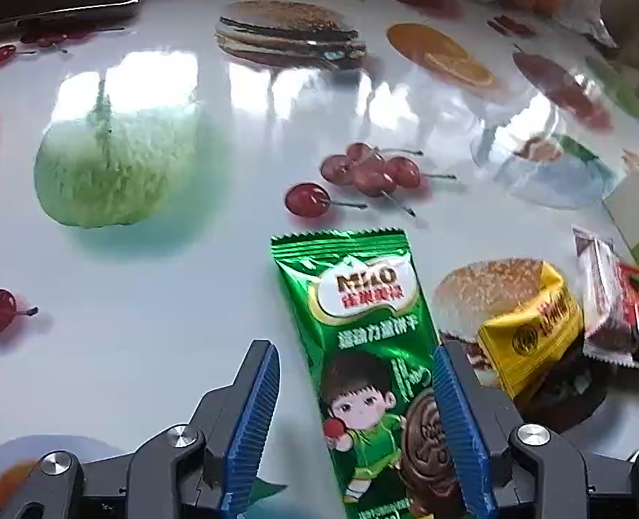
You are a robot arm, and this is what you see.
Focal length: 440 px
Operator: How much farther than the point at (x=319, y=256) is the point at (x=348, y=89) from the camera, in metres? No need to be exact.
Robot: 0.07 metres
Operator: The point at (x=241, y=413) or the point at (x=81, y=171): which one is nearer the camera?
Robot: The point at (x=241, y=413)
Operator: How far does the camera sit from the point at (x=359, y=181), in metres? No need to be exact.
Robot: 0.19 metres
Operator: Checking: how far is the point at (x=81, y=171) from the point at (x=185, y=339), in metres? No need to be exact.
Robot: 0.09 metres
